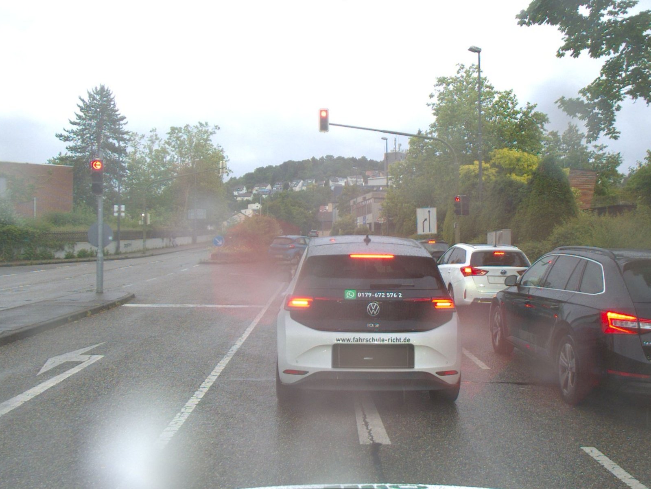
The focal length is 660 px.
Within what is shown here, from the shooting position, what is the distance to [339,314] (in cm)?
573

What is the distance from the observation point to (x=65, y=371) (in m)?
7.59

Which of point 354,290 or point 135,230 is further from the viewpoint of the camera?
point 135,230

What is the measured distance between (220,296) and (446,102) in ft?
133

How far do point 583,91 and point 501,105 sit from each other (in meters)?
42.8

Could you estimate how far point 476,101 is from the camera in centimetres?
5330

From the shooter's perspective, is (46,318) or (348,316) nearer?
(348,316)

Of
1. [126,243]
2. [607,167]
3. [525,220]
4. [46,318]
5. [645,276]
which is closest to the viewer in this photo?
[645,276]

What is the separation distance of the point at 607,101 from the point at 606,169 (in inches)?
2637

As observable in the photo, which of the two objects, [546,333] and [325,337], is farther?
[546,333]

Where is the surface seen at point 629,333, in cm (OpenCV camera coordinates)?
(260, 72, 556)

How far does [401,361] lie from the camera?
5.69 m

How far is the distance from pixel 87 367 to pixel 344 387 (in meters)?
3.73

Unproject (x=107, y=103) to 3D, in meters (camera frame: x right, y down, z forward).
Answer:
(-26.18, -16.12, 79.39)

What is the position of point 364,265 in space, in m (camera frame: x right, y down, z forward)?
(0.35, 0.18, 5.83)

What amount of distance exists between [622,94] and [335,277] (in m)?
12.4

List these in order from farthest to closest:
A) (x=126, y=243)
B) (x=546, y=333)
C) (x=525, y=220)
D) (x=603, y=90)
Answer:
(x=126, y=243) → (x=525, y=220) → (x=603, y=90) → (x=546, y=333)

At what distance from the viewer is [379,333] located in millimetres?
5679

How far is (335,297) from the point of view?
5783 mm

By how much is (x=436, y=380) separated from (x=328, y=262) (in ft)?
4.54

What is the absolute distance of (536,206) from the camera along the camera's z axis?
2590cm

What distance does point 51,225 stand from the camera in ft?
150

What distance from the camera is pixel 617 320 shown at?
563 centimetres
